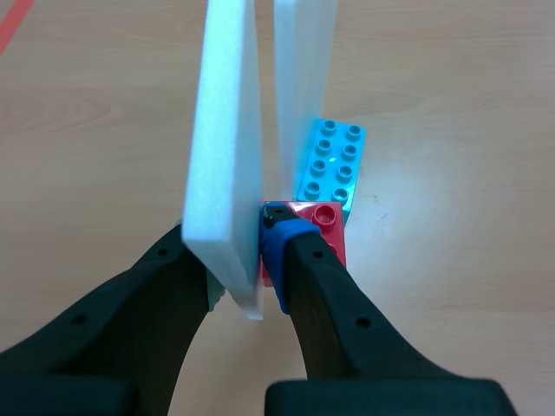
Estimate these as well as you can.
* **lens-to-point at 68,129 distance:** 10.4 inches
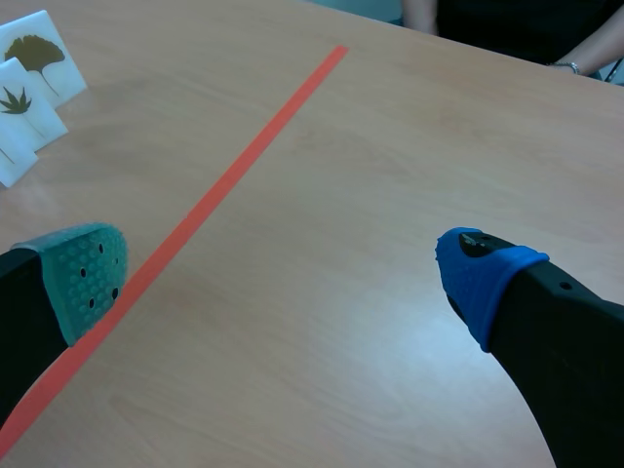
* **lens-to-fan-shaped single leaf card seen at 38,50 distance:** 16.9 inches
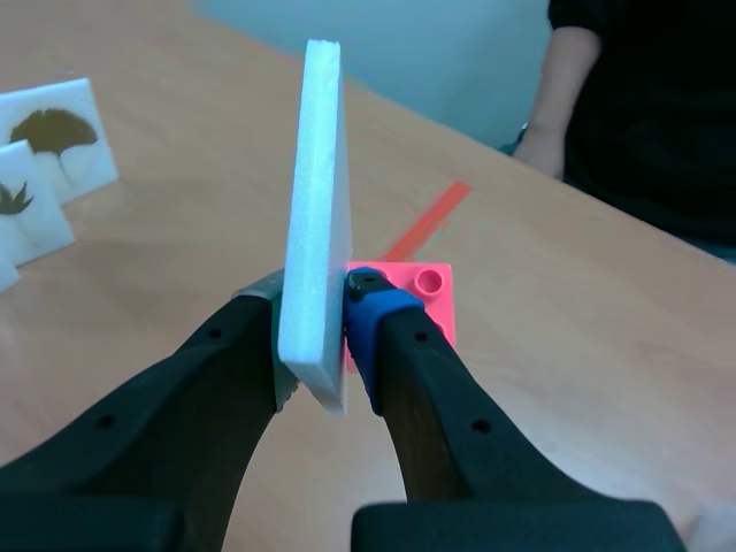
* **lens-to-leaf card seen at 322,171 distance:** 3.3 inches
